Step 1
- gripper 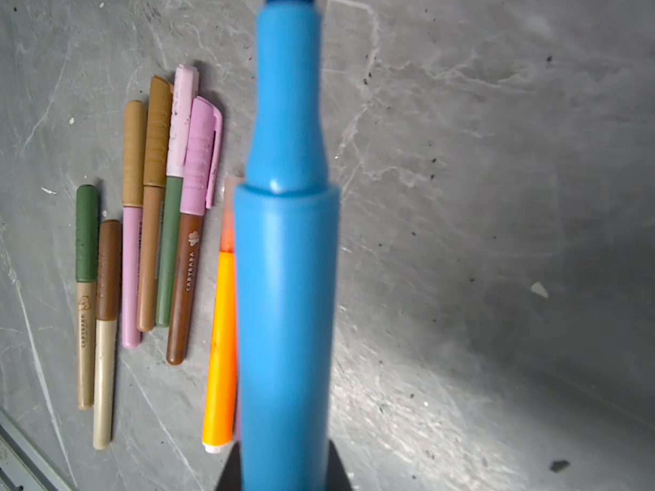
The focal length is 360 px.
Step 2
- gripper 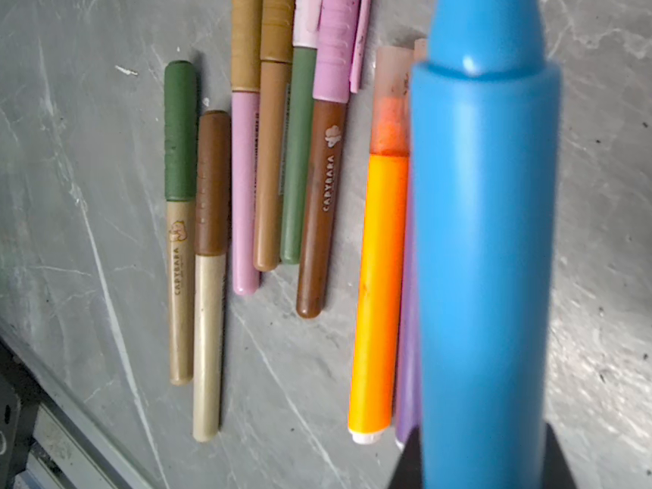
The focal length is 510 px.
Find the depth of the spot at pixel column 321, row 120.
7.7 inches.
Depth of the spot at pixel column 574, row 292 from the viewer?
5.9 inches or so.
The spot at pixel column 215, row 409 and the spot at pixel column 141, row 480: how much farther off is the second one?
Roughly 1.9 inches.
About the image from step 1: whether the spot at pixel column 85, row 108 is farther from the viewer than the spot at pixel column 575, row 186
yes
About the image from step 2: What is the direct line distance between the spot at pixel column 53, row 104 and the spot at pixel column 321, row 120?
The distance is about 8.1 inches.
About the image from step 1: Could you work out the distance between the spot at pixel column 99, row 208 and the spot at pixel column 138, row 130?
I get 2.4 inches.
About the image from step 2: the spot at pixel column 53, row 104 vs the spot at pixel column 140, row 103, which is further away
The spot at pixel column 53, row 104 is more distant.
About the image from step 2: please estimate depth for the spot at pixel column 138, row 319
12.0 inches.
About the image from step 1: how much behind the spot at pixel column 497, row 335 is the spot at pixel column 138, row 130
Roughly 1.9 inches farther from the camera.
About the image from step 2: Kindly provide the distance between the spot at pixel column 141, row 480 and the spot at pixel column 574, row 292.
Best guess: 9.7 inches.
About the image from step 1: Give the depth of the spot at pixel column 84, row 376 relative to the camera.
8.4 inches.
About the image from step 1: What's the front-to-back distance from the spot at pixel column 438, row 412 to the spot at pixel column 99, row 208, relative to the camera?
2.6 inches behind.
